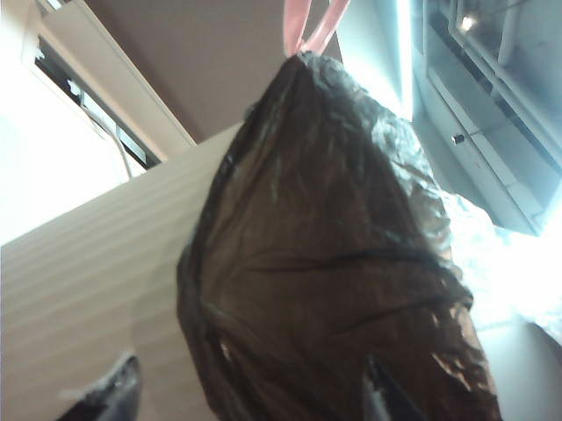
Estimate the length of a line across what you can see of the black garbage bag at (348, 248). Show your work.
Physical size ~ 9.1 cm
Edge pixels: (178, 290), (448, 225)
Apparent size = sqrt((448 - 178)**2 + (290 - 225)**2) = 278 px
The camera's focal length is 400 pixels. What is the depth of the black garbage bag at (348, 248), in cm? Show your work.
Distance = focal length * physical size / apparent size = 400 * 9.1 / 278 = 13.1 cm
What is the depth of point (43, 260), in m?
0.20
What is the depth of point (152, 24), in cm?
55.5
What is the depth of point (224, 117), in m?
0.72
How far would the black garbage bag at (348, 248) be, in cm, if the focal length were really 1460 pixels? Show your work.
Distance = focal length * physical size / apparent size = 1460 * 9.1 / 278 = 47.8 cm
